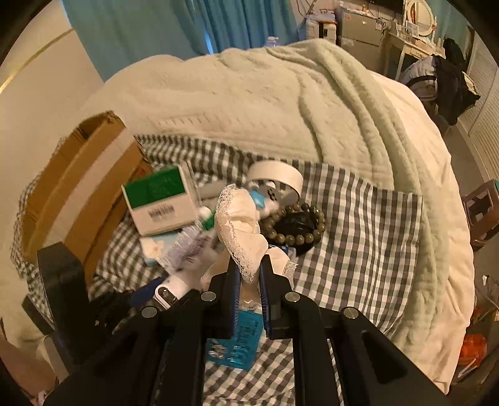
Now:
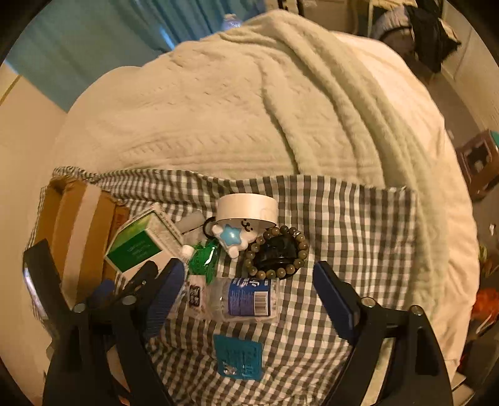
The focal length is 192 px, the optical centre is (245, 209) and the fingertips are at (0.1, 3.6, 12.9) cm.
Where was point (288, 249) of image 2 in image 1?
[308, 222]
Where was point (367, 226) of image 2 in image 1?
[377, 223]
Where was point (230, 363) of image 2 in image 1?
[220, 341]
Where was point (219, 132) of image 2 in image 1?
[256, 119]
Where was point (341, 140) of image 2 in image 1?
[361, 148]
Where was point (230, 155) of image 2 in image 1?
[264, 138]
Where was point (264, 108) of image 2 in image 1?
[299, 112]
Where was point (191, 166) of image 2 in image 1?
[226, 141]
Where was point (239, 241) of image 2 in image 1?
[263, 206]
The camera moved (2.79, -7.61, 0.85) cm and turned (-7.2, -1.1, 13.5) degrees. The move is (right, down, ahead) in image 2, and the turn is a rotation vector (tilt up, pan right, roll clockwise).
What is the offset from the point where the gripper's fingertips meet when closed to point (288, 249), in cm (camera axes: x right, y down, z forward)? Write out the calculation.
Same point in image 1: (308, 222)
Lens distortion: small
Corrected for the turn = (308, 222) rotated by (7.2, 1.1, -13.5) degrees = (311, 182)
Shift in y = 182 - 249 = -67 px
Pixels from centre = 182 - 209 = -27 px
Depth = (focal length * move down - pixels from centre * move ahead) / shift = (192 * (-7.61) - (-27) * 0.85) / (-67) = (-1461.12 - (-22.95)) / (-67) = -1438.17 / (-67) = 21.5 cm
Right of the camera: about 5.0 cm
Down from the camera: about 4.6 cm
Offset = (right, down, depth) - fingertips = (5.0, 4.6, 21.5) - (0.1, 3.6, 12.9) = (4.9, 1.0, 8.6) cm
Between the fingers? no
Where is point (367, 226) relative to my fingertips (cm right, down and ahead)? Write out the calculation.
Same point in image 1: (377, 223)
Lens distortion: too large to triangulate
Depth by eye: about 20.5 cm
Right of the camera: about 15.3 cm
Down from the camera: about 2.2 cm
Offset = (right, down, depth) - fingertips = (15.3, 2.2, 20.5) - (0.1, 3.6, 12.9) = (15.2, -1.4, 7.6) cm
Between the fingers? no
